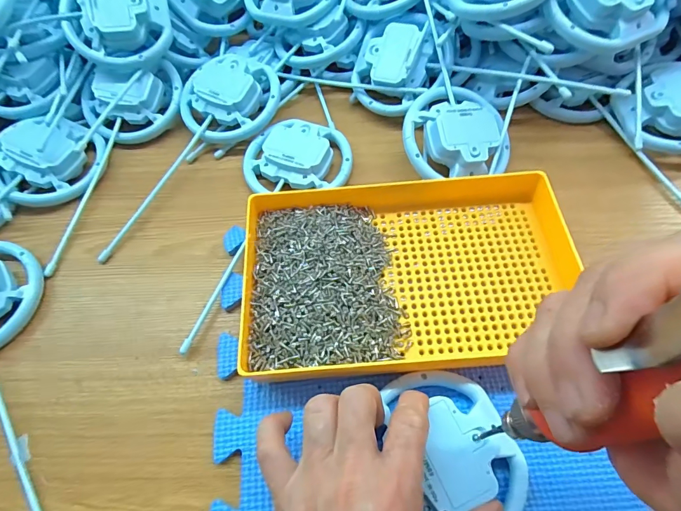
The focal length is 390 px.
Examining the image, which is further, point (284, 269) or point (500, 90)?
point (500, 90)

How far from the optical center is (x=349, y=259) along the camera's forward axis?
0.984 feet

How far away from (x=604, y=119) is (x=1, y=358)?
591 mm

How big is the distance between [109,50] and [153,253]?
8.71 inches

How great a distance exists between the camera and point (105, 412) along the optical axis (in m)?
0.288

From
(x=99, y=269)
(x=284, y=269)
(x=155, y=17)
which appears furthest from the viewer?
(x=155, y=17)

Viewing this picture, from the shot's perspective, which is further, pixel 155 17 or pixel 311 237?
pixel 155 17

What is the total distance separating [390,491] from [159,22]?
45.6 cm

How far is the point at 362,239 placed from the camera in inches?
12.45

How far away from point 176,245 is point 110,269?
2.37 inches

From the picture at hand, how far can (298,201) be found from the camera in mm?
333

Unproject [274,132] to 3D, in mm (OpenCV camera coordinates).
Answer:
(-64, -119, 378)

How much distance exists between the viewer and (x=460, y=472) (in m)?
0.226

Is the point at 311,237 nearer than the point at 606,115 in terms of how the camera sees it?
Yes

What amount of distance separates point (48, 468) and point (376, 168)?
0.356m

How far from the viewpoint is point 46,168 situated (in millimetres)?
370

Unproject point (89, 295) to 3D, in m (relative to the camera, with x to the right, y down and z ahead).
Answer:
(-0.218, 0.034, 0.339)

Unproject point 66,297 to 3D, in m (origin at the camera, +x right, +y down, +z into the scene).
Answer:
(-0.239, 0.037, 0.341)

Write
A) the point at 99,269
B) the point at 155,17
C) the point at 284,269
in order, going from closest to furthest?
1. the point at 284,269
2. the point at 99,269
3. the point at 155,17

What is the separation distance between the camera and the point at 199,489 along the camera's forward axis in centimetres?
26.3

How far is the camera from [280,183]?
0.368 m

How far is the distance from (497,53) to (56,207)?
476 mm

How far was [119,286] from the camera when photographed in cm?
34.1
